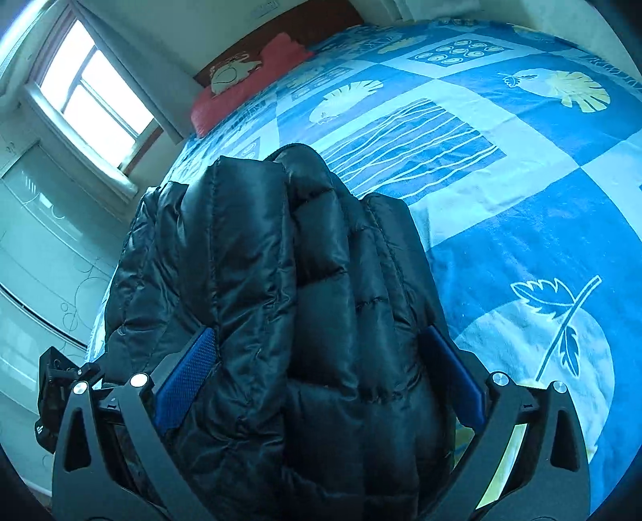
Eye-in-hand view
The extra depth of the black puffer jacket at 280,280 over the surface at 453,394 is 26 millimeters.
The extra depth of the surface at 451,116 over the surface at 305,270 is 80 millimeters.
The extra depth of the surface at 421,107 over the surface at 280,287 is 117 millimeters.
